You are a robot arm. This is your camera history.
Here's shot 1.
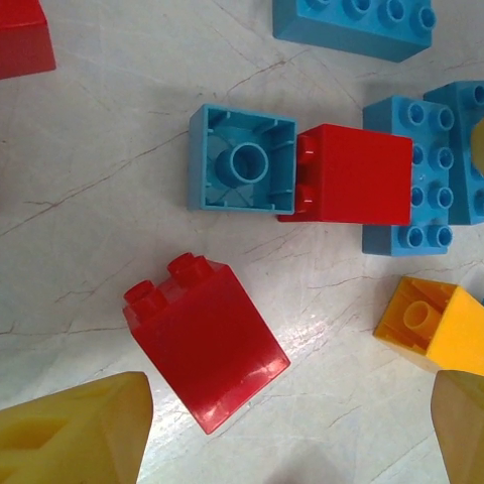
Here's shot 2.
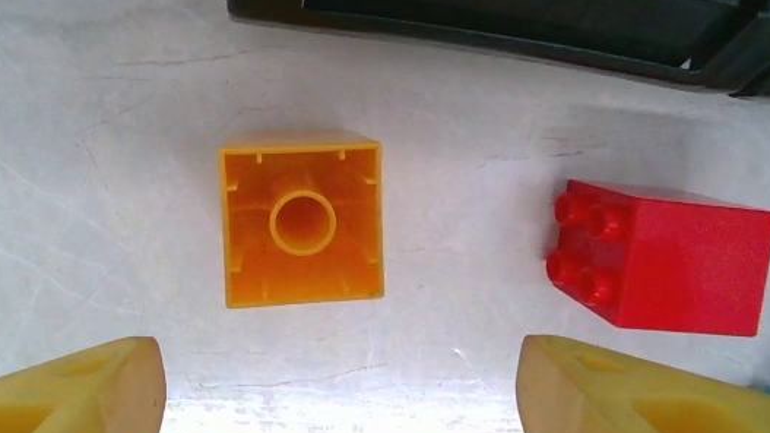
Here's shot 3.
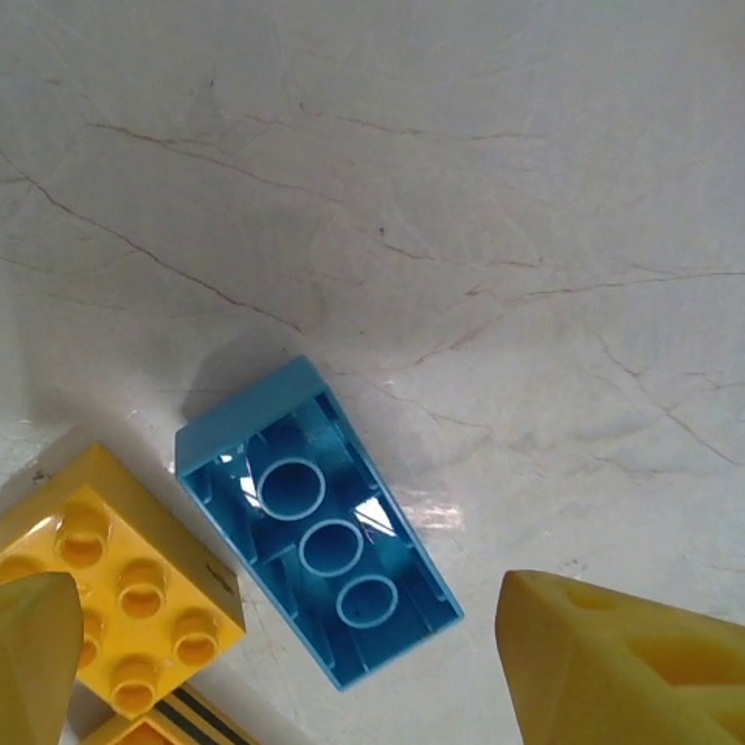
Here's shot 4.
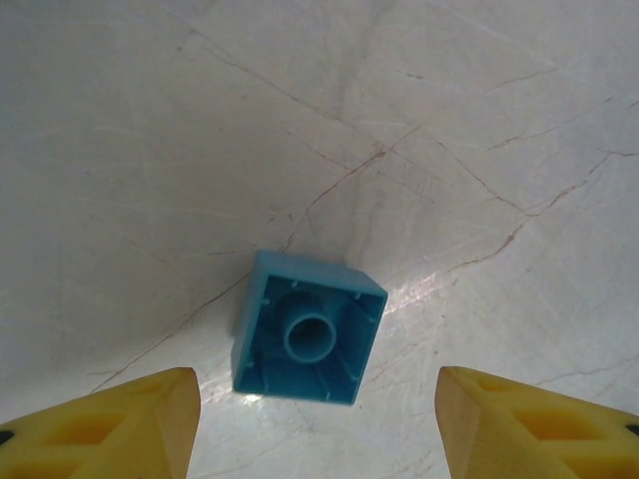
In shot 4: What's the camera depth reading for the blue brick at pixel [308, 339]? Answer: About 10.1 centimetres.
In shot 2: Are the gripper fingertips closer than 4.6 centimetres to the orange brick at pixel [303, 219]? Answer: Yes.
